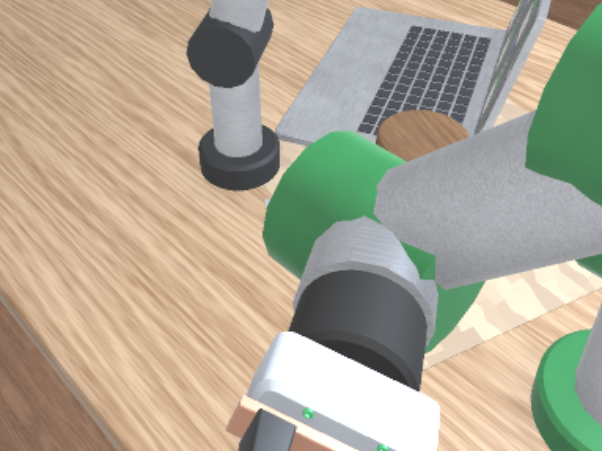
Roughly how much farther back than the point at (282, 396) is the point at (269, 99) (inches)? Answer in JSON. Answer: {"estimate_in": 23.8}
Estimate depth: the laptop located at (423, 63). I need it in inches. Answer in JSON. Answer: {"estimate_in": 37.7}
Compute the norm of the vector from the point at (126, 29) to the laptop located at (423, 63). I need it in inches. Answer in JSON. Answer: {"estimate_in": 17.2}
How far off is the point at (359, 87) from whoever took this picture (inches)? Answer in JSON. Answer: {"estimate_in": 36.2}
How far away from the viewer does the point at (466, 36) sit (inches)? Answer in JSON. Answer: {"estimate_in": 39.6}
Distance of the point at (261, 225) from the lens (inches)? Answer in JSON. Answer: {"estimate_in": 30.0}
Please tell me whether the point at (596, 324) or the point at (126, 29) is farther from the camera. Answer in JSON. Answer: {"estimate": "point at (126, 29)"}
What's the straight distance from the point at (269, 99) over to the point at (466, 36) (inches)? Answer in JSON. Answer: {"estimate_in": 11.7}
